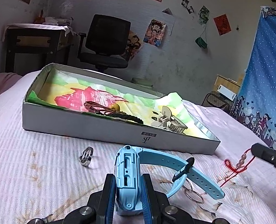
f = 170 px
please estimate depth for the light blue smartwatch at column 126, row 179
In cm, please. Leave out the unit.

10.2

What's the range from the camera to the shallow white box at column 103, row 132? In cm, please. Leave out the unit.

19.8

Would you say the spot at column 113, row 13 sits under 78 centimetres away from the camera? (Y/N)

N

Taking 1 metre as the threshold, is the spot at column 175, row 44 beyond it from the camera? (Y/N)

Y

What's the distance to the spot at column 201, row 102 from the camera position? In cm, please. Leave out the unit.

281.0

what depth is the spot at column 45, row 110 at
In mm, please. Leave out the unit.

161

